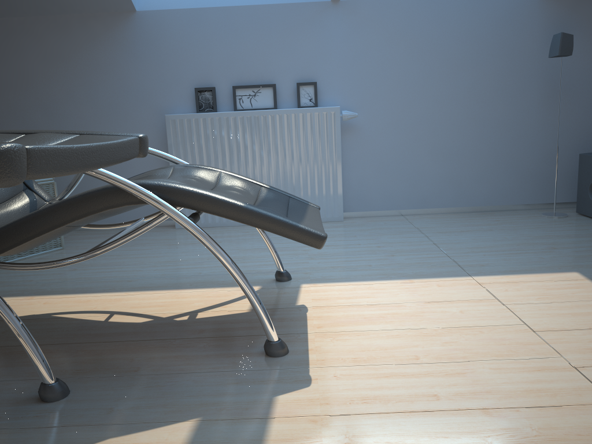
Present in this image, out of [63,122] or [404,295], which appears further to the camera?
[63,122]

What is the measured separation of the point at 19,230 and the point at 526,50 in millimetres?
3355

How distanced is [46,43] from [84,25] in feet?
0.96

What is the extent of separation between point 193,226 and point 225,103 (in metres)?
2.27

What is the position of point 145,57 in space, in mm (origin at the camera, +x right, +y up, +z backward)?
(-1040, 1140, -3554)

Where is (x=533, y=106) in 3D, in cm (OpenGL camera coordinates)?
(167, 81, -361)

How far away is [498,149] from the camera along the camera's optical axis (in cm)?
366

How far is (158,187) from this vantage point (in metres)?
1.54

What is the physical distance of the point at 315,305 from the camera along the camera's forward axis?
1992 mm

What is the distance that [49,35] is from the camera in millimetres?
3529

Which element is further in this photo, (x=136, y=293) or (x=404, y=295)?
(x=136, y=293)

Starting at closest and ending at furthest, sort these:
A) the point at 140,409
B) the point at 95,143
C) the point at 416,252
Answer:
1. the point at 95,143
2. the point at 140,409
3. the point at 416,252

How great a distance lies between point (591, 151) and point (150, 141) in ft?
10.3

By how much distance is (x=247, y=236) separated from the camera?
3289mm

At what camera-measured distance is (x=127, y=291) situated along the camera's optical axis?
2288 millimetres

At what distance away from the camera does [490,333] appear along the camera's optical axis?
1.66 meters

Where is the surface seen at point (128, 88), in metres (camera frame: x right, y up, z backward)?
(-1.18, 0.93, -3.59)

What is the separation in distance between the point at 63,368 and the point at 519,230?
2.58 metres

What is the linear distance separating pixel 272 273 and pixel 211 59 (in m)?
1.82

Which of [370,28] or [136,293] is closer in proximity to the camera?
[136,293]

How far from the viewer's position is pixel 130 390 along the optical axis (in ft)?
4.62

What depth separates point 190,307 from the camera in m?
2.04

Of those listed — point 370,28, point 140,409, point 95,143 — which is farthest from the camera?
point 370,28
